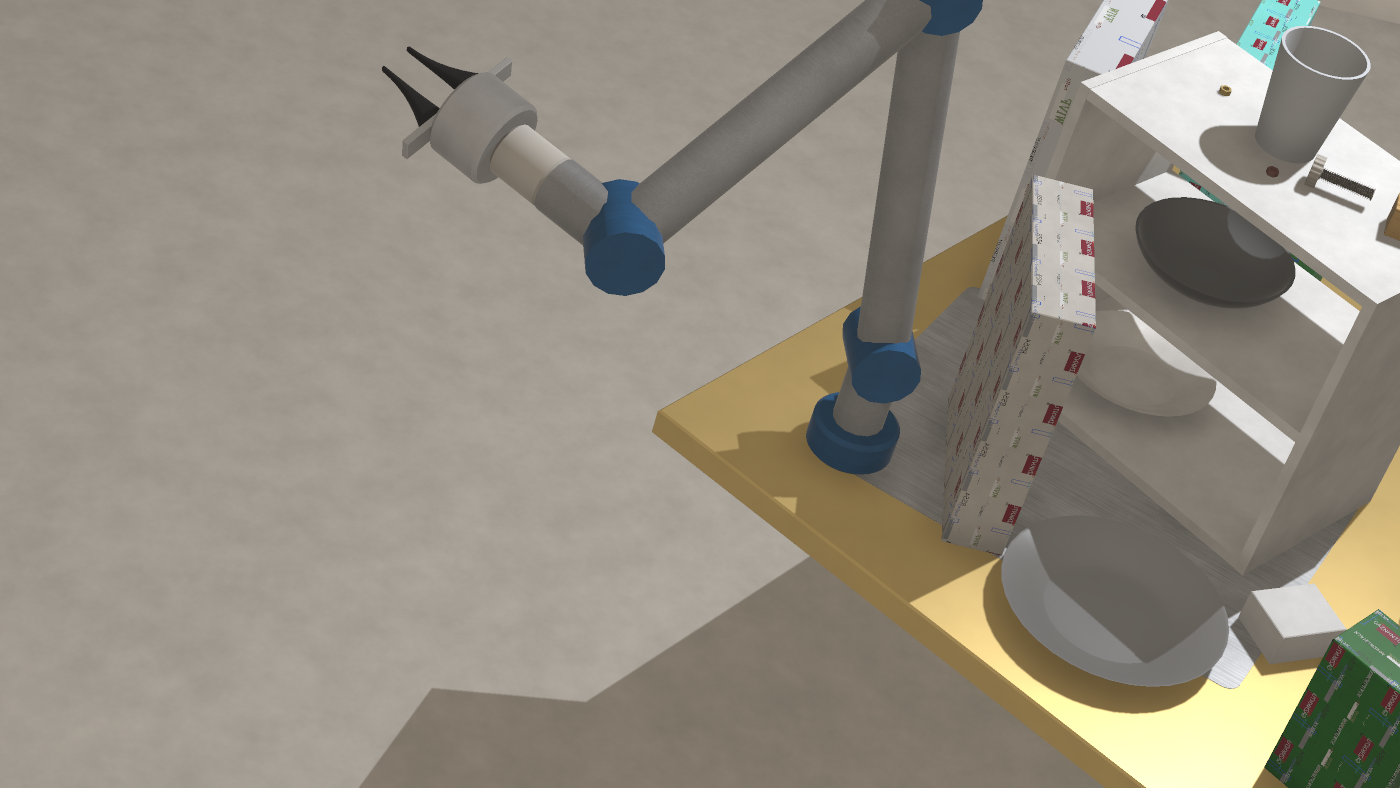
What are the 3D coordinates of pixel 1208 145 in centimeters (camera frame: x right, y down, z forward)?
(44.6, -21.8, 238.4)

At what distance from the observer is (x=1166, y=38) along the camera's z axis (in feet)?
15.756

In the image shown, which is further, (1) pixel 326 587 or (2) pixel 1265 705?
(1) pixel 326 587

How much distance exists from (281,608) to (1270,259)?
1.341 metres

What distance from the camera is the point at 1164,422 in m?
2.584

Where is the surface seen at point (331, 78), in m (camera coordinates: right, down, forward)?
(-0.560, -0.480, 4.136)

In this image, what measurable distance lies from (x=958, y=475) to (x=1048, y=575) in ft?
0.386

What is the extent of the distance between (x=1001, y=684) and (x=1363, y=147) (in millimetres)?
597

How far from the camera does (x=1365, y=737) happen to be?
2.184 m

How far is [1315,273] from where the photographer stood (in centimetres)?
268.7

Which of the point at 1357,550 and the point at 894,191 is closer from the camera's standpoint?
the point at 894,191

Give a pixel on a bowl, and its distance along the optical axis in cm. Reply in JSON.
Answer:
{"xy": [1212, 253], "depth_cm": 253.1}

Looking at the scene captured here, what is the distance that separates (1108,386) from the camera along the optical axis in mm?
2600

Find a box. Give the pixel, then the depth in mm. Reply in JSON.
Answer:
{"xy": [1019, 364], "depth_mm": 2266}

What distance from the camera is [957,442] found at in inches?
96.05

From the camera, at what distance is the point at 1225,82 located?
247.3cm

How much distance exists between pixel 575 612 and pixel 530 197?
4.475ft

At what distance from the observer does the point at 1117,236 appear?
2.524 m

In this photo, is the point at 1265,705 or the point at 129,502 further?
the point at 129,502
